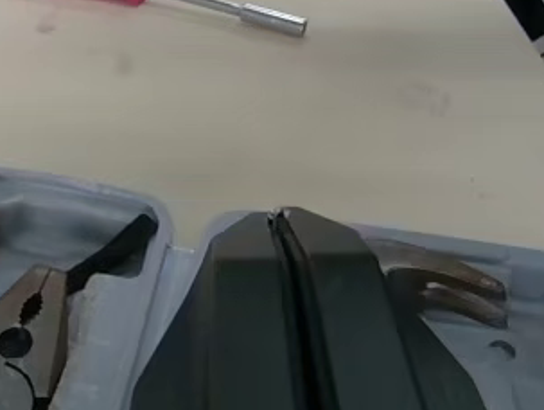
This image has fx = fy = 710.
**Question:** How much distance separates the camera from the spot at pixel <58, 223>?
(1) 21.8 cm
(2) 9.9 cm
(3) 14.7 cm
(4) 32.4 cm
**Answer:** 1

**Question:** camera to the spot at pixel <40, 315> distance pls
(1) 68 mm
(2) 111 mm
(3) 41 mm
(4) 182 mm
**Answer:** 4

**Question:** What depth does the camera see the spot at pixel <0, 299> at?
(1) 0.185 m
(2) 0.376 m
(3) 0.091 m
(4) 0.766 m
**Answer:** 1

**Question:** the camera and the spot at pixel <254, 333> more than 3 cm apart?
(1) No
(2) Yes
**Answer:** 2

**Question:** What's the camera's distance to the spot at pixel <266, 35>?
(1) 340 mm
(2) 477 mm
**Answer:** 1

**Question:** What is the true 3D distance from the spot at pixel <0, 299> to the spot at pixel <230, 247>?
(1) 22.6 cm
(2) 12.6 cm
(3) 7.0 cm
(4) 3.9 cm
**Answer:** 2

